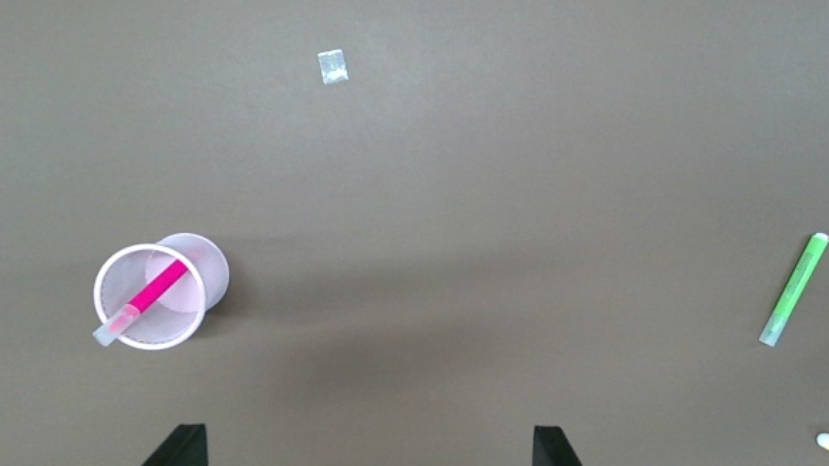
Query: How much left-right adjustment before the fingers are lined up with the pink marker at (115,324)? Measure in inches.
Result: 9.0 in to the left.
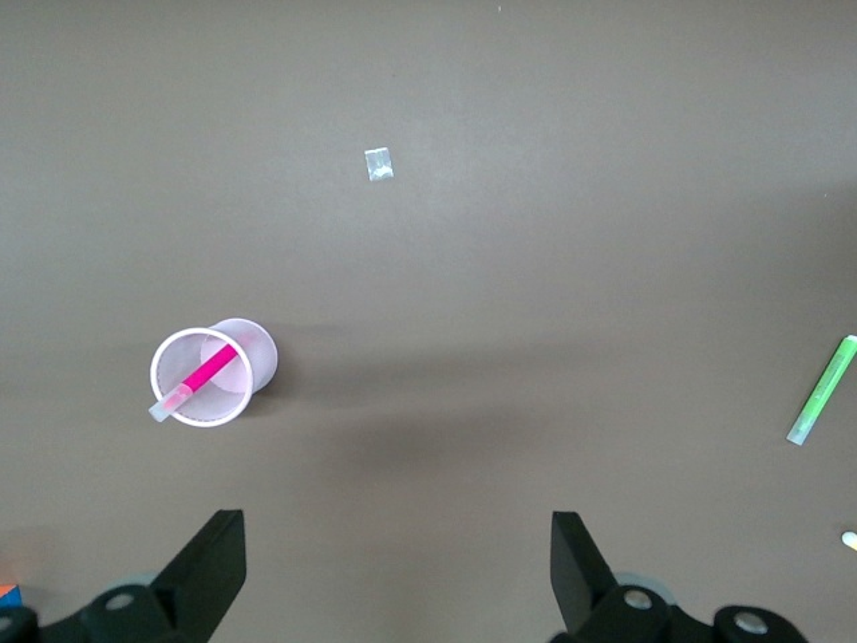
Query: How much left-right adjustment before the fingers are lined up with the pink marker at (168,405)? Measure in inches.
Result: 8.7 in to the left.
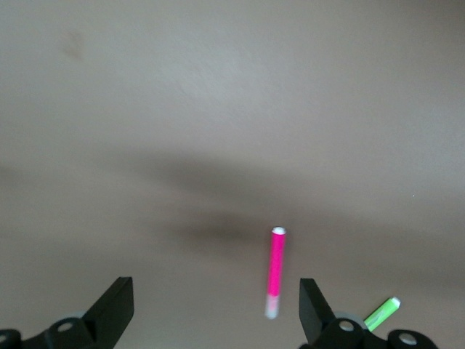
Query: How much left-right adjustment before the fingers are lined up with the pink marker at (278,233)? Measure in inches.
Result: 2.6 in to the right.
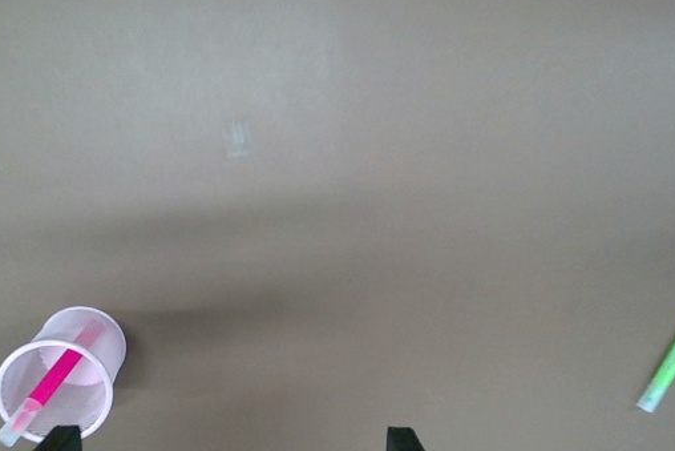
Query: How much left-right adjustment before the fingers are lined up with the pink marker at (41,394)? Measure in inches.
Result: 6.9 in to the left.
